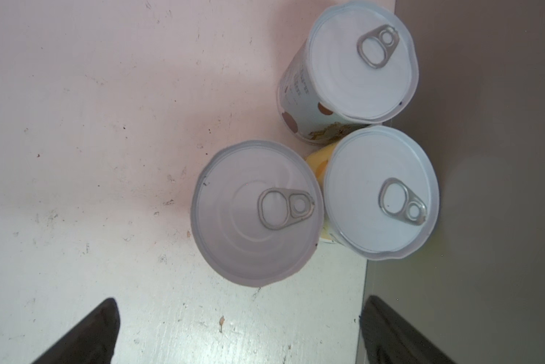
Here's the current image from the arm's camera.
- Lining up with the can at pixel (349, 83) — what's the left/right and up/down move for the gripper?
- Right by 71 millimetres; up by 67 millimetres.
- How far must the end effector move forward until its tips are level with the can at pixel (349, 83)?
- 97 millimetres.
